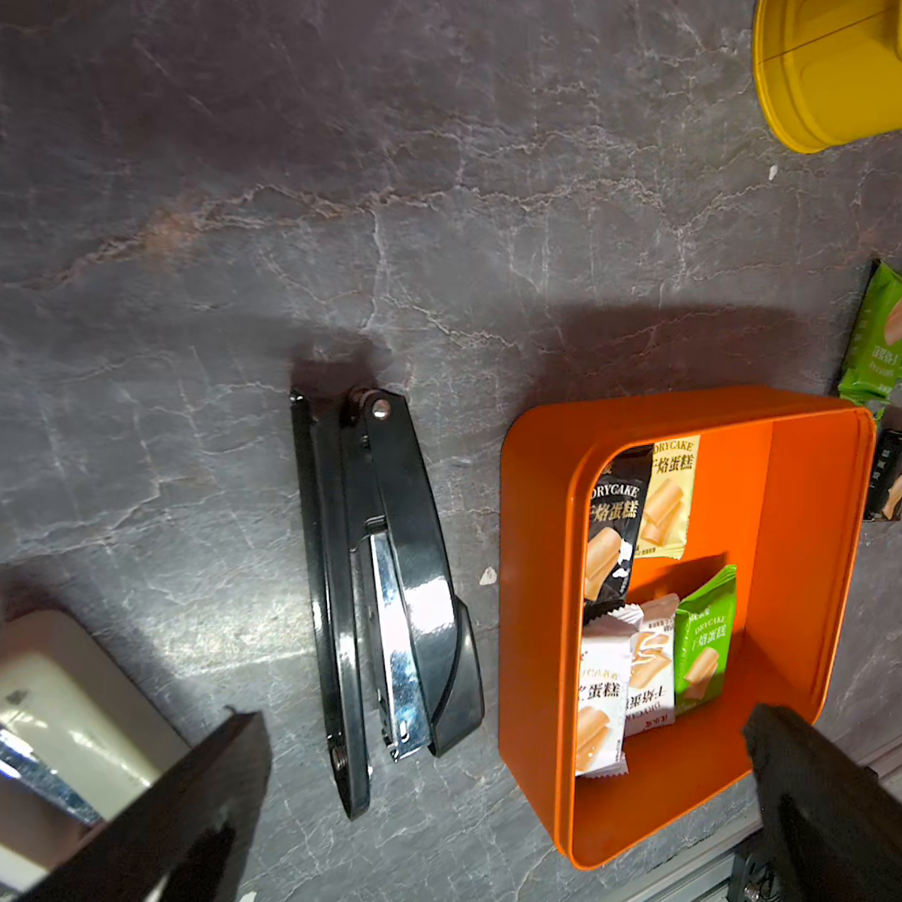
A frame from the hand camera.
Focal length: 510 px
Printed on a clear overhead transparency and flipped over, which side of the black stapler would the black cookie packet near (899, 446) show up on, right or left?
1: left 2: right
1

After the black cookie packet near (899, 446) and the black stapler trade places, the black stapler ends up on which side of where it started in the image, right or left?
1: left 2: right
2

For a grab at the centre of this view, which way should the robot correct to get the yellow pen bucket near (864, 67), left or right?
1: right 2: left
1

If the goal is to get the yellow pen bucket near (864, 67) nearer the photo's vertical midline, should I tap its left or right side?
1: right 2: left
1

